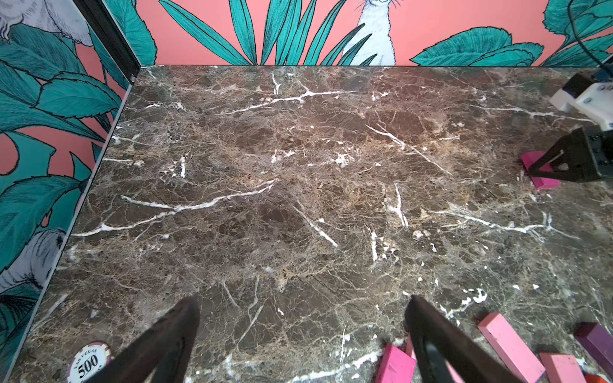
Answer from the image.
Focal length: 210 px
How distant is the spot at pixel (x=140, y=359) from the spot at pixel (x=188, y=231)?
1) 0.039 m
2) 0.073 m
3) 0.265 m
4) 0.139 m
Answer: 3
Can you tell how far the spot at pixel (x=188, y=231) is from the camera?
1) 0.174 m
2) 0.057 m
3) 0.304 m
4) 0.099 m
Answer: 3
Of the spot at pixel (x=502, y=19) and the spot at pixel (x=338, y=144), which one is farther from the camera?
1) the spot at pixel (x=502, y=19)
2) the spot at pixel (x=338, y=144)
Answer: 1
Give the depth of the spot at pixel (x=234, y=139) relative to the camera.
1) 0.542 m
2) 0.272 m
3) 0.384 m
4) 0.766 m
Answer: 3
Which is further into the scene, the spot at pixel (x=140, y=359) or the spot at pixel (x=527, y=260)?
1) the spot at pixel (x=140, y=359)
2) the spot at pixel (x=527, y=260)
Answer: 2
Tell me the distance between the camera and the spot at pixel (x=124, y=291).
1) 0.266 m
2) 0.465 m
Answer: 1
Next, the distance between the spot at pixel (x=338, y=144) and the spot at pixel (x=124, y=291).
1) 0.367 m
2) 0.176 m
Answer: 1
